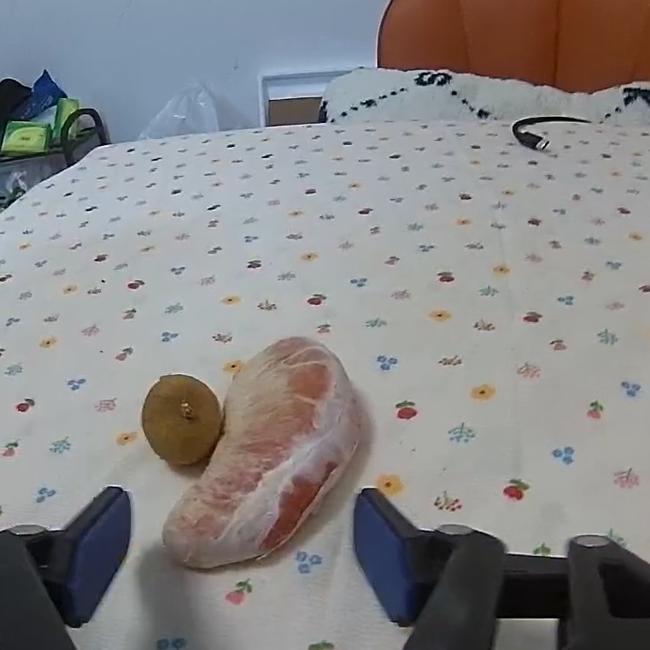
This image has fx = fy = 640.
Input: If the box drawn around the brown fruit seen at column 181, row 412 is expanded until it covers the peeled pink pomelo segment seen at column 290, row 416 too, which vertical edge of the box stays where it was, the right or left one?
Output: left
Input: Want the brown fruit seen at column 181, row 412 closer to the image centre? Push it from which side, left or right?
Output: left
